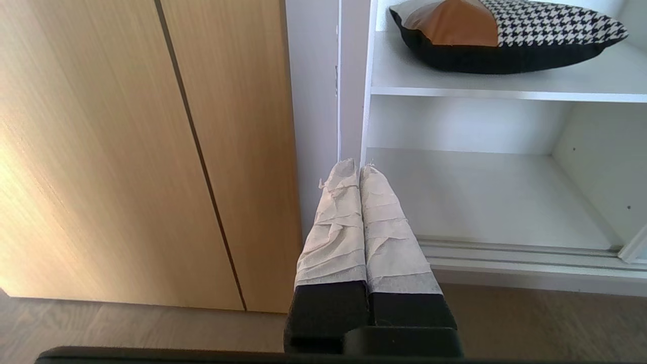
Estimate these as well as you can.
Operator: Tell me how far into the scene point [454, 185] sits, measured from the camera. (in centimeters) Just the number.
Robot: 118.5
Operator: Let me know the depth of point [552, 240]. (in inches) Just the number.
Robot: 38.9
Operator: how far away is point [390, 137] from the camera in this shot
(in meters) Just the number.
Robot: 1.335
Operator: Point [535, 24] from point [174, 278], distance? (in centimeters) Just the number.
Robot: 100.6
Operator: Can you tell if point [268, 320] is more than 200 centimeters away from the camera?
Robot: no
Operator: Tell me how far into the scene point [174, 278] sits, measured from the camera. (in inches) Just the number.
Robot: 31.4
